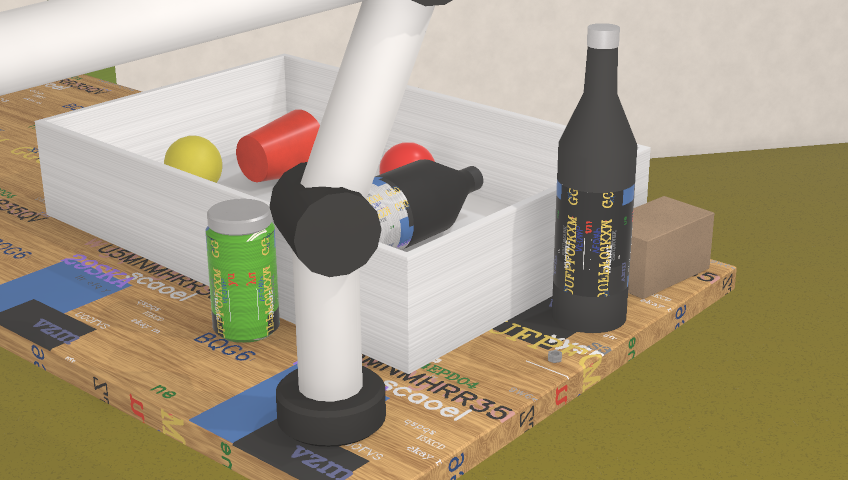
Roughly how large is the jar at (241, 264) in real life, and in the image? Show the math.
Physical span ≈ 14.1 cm
Endpoints: (237, 199), (247, 342)
Span in pixels = √((247 - 237)² + (342 - 199)²) = 143 px
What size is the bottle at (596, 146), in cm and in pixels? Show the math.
Physical span ≈ 30.6 cm
Endpoints: (589, 332), (602, 23)
Span in pixels = √((602 - 589)² + (332 - 23)²) = 309 px
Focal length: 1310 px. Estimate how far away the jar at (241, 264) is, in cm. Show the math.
Depth = focal length × physical span / span in pixels = 1310 × 14.1 / 143 = 129.2 cm
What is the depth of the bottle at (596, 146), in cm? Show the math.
Depth = focal length × physical span / span in pixels = 1310 × 30.6 / 309 = 129.7 cm
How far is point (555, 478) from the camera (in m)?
2.53
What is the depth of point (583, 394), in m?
2.83
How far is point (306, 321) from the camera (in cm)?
108.9
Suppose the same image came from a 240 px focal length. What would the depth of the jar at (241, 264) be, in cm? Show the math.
Depth = focal length × physical span / span in pixels = 240 × 14.1 / 143 = 23.7 cm
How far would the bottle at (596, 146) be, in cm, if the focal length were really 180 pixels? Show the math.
Depth = focal length × physical span / span in pixels = 180 × 30.6 / 309 = 17.8 cm
